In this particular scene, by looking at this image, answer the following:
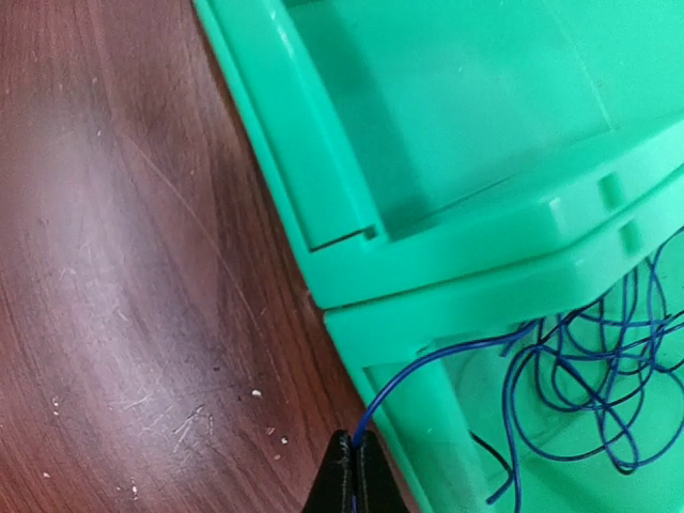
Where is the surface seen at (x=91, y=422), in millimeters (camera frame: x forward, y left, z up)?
(110, 103, -68)

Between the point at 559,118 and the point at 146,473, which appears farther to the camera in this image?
the point at 559,118

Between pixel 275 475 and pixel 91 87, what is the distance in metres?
0.17

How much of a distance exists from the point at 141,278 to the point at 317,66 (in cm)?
10.1

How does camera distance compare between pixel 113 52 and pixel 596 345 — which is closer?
pixel 113 52

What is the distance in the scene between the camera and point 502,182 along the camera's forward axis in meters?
0.13

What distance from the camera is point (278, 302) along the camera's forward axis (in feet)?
0.40

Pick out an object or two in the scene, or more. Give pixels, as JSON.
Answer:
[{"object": "blue wire", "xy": [428, 357]}, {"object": "cables", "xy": [599, 373]}]

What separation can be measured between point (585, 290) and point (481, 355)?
0.285 feet

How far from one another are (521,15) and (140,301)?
0.694 feet

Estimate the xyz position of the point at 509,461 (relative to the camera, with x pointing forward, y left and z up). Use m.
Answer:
(0.130, -0.071, -0.091)

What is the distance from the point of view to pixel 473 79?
0.437 ft

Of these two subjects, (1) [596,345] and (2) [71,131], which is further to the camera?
(1) [596,345]

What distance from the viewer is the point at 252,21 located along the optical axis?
82 mm

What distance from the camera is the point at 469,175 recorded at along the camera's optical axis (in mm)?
131

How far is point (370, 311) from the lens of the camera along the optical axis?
0.08 meters

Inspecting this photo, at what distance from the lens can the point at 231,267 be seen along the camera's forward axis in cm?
12.1

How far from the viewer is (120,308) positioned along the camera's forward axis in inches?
4.50
